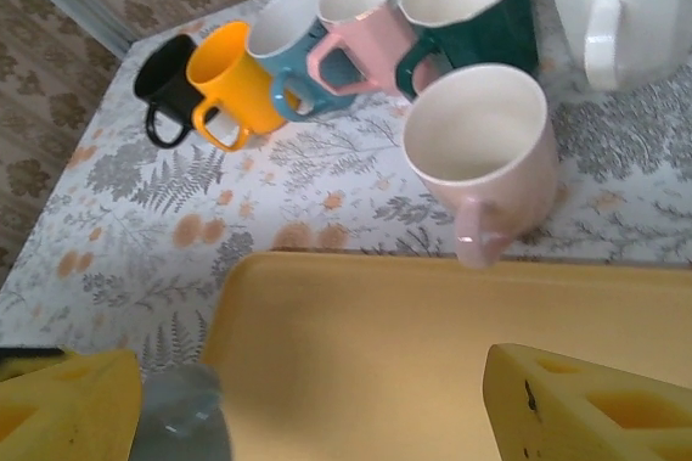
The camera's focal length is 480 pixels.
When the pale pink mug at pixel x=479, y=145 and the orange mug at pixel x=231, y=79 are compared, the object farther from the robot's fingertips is the orange mug.
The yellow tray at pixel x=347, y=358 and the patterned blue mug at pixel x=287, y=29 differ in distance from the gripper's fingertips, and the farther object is the patterned blue mug.
